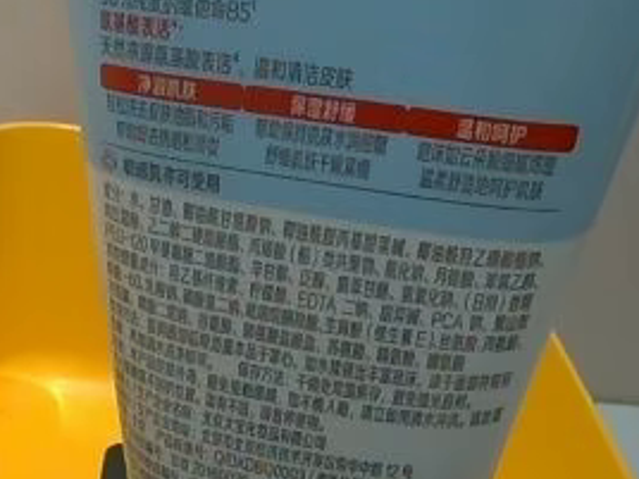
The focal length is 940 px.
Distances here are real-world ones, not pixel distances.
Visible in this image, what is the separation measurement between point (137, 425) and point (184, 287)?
2.9 centimetres

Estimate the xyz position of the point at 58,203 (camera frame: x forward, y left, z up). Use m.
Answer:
(0.370, 0.105, 0.014)

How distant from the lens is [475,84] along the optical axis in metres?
0.088

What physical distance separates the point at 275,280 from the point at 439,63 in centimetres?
3.0

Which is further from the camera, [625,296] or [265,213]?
[625,296]

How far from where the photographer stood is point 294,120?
0.092 m

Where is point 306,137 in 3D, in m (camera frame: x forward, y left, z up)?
(0.093, 0.001, 0.010)

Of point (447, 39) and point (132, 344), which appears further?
point (132, 344)

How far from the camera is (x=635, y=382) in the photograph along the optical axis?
0.484 m

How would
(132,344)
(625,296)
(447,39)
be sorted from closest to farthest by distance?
(447,39) < (132,344) < (625,296)

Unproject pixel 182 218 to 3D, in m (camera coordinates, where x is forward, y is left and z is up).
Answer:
(0.101, 0.015, 0.002)

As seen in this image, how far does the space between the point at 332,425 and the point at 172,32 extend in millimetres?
49

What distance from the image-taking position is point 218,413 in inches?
4.46

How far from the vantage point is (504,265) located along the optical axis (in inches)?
3.90

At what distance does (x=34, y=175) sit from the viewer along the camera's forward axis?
362 mm

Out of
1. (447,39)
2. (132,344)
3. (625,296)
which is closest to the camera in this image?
(447,39)

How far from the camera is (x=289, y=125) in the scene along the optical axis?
92 millimetres

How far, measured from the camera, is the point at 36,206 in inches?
14.48

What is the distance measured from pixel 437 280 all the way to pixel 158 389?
0.039m

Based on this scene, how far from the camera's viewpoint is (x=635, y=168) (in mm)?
422

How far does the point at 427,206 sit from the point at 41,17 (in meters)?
0.295

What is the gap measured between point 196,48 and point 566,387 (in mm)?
215
